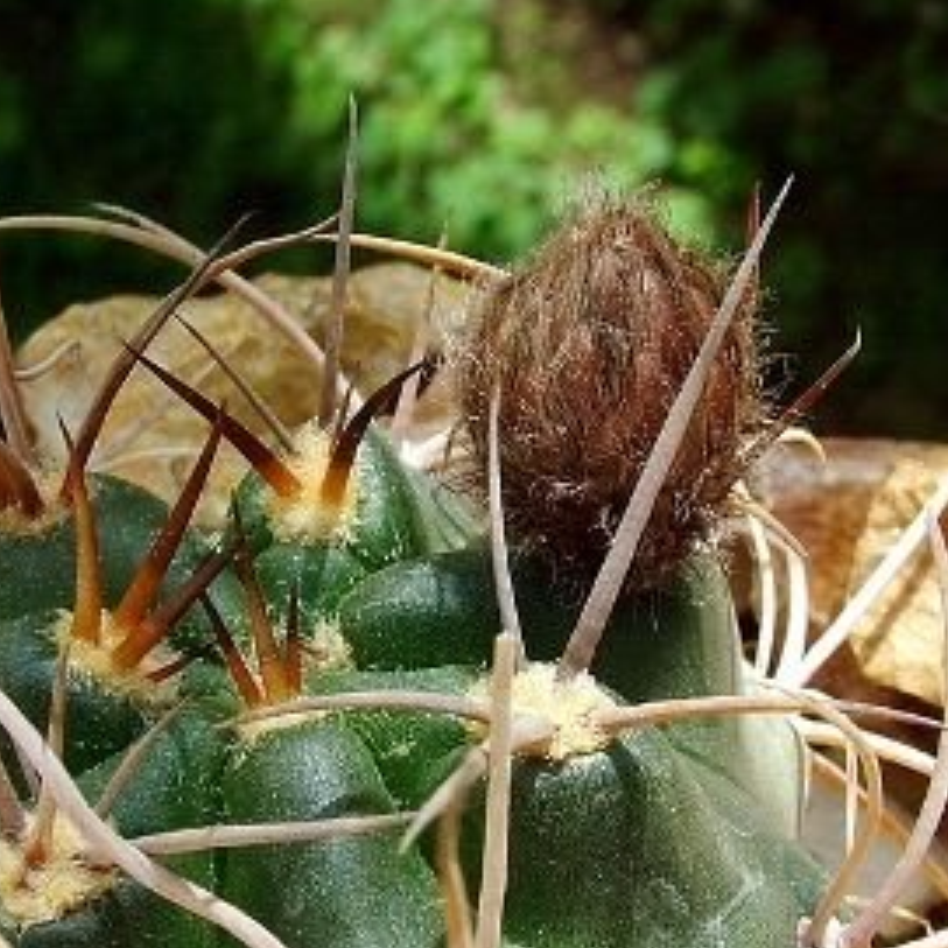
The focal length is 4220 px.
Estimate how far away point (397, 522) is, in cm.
27.2
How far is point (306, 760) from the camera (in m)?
0.245
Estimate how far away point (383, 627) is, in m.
0.258
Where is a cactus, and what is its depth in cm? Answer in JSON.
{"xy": [327, 932], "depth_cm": 24.3}
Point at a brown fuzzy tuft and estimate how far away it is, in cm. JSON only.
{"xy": [610, 390], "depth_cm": 25.0}
